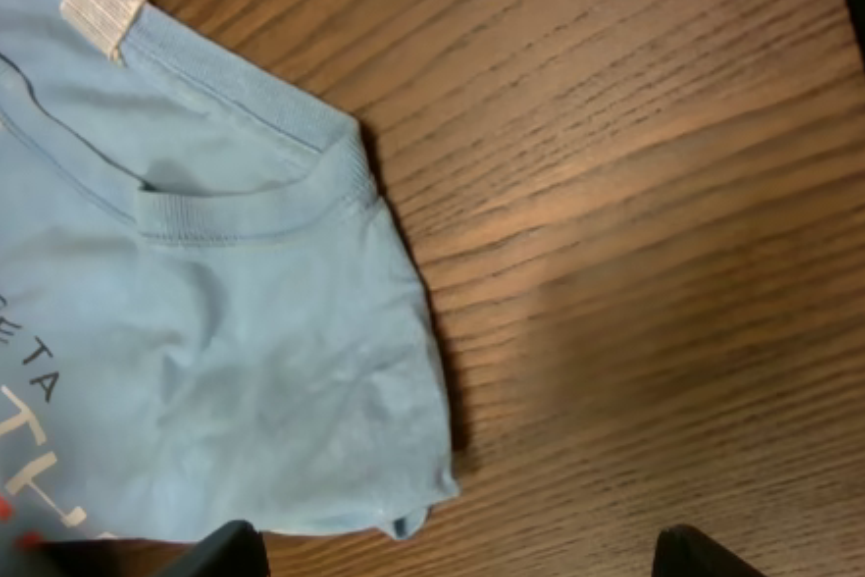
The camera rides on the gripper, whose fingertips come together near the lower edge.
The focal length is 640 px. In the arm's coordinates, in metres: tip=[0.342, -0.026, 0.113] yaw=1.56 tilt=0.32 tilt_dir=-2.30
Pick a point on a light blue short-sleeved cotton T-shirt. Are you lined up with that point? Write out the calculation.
Light blue short-sleeved cotton T-shirt: at (138, 366)
Where the gripper would land: (549, 352)
Error right in the image ~ -0.165 m
Error up in the image ~ -0.018 m
Image right, in the arm's axes = (cos(yaw), sin(yaw)) = (cos(1.56), sin(1.56)) = (0.011, 1.000)
Image up, in the arm's axes = (-sin(yaw), cos(yaw)) = (-1.000, 0.011)
Move = error right * image right + error up * image up = -0.165 * (0.011, 1.000) + (-0.018) * (-1.000, 0.011) = (0.016, -0.165) m
Goal = tip + move = (0.342, -0.026) + (0.016, -0.165) = (0.358, -0.191) m
Distance to move = sqrt(0.016**2 + (-0.165)**2) = 0.166 m
Lined up (within 0.02 m)? 0.166 >= 0.02, so no
